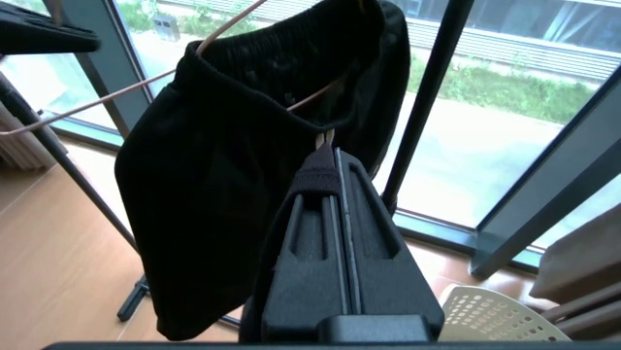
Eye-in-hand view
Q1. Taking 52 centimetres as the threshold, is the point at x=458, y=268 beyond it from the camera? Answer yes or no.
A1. yes

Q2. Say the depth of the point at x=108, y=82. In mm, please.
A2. Seen from the camera, the point at x=108, y=82 lies at a depth of 1068 millimetres.

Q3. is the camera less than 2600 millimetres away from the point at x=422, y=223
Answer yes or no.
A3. yes

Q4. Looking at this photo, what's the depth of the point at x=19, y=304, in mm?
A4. The camera sees the point at x=19, y=304 at a depth of 1057 millimetres.

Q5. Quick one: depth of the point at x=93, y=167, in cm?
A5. The camera is separated from the point at x=93, y=167 by 137.9 centimetres.

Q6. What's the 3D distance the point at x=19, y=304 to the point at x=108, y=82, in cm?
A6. Straight-line distance, the point at x=19, y=304 to the point at x=108, y=82: 81.4 centimetres.

